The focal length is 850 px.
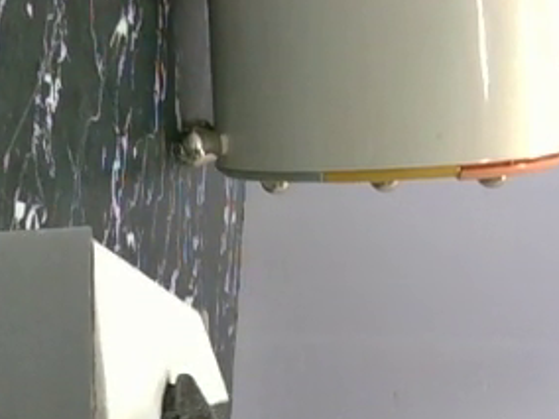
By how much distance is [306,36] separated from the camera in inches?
20.33

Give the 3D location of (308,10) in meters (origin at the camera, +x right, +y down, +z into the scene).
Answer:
(0.014, -0.114, 0.515)

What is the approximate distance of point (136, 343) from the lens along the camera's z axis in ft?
0.403

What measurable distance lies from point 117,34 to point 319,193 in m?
0.535

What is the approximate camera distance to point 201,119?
66.4 centimetres

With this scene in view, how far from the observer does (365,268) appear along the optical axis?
35.26 inches

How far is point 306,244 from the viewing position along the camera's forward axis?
36.03 inches

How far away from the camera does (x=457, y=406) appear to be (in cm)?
82.0

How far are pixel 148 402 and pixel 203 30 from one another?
1.863 feet

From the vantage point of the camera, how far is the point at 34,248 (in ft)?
0.333

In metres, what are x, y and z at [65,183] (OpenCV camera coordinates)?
(-0.088, -0.010, 0.343)

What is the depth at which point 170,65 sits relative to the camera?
0.546 meters

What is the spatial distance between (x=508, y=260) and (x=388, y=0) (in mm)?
447

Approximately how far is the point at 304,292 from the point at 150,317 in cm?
75.7

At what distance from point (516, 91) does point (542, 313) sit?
39.2cm

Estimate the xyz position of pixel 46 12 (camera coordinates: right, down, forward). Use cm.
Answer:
(-9.0, -7.5, 32.4)

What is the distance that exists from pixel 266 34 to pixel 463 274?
435mm

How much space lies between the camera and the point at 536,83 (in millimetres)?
525
